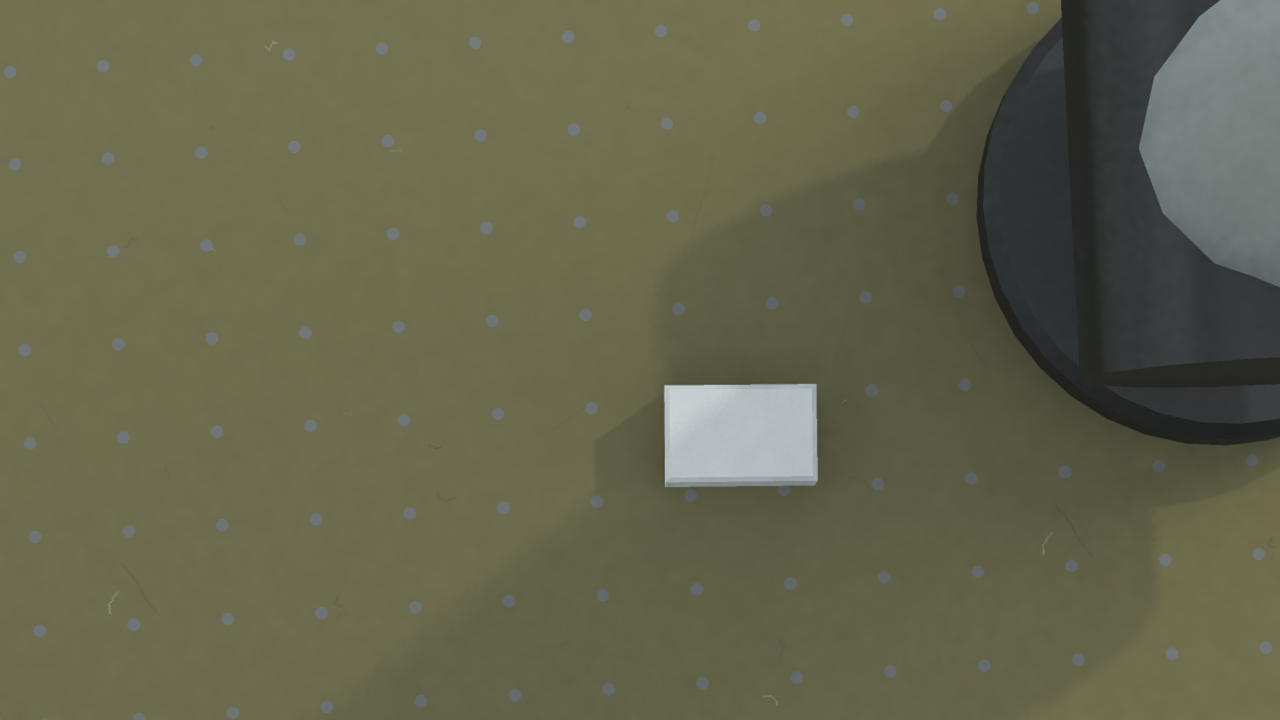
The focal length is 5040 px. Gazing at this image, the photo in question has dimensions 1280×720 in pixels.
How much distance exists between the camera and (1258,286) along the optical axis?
122.4cm

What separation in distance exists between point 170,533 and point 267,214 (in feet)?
0.303

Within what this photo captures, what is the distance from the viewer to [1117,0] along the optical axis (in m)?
1.249

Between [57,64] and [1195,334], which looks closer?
[1195,334]

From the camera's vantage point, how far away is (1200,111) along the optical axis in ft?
3.820

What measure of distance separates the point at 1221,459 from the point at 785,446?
124mm

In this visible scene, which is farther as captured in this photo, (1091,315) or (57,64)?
(57,64)

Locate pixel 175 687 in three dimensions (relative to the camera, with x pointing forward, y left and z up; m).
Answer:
(1.389, 0.128, -0.090)

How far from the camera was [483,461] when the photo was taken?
1.394 meters

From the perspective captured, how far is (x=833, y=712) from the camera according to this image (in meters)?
1.388

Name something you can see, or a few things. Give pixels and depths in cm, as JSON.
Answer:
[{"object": "block", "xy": [740, 435], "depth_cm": 136.7}]

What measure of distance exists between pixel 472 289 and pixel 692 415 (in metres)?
0.076

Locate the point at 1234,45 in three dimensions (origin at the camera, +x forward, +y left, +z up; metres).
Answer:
(1.133, -0.134, 0.071)

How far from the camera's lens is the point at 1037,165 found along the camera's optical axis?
136.5 centimetres

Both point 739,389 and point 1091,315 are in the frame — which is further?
point 739,389

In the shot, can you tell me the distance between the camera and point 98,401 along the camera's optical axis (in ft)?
4.577

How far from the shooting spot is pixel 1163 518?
139.2cm

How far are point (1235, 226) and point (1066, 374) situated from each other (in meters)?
0.185
